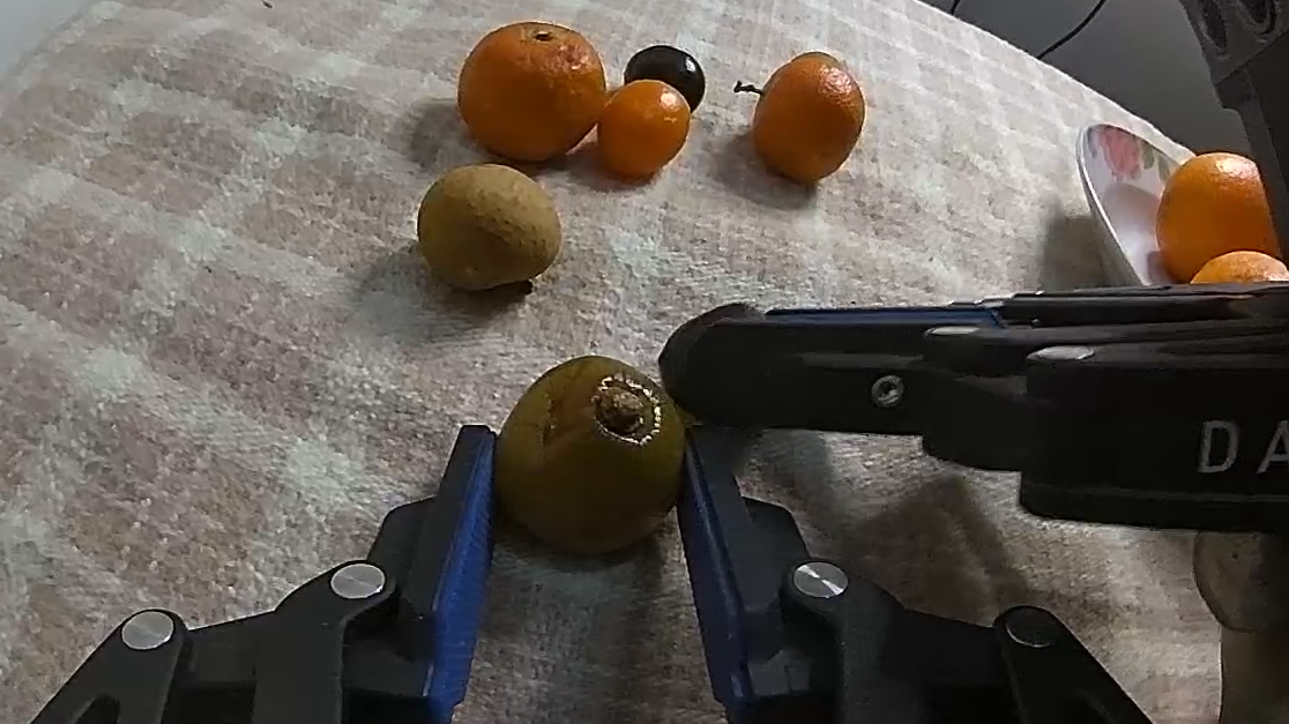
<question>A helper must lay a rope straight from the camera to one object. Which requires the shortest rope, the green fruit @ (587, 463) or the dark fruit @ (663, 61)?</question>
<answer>the green fruit</answer>
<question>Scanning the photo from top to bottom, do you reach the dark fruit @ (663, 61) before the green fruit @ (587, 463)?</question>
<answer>yes</answer>
